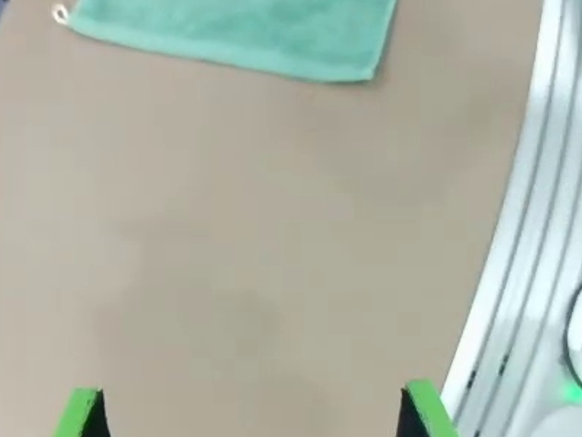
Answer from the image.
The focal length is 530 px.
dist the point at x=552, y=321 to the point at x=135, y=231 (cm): 46
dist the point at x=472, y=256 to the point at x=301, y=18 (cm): 27
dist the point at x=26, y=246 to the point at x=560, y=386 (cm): 59
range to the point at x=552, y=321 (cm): 54
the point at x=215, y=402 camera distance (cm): 44
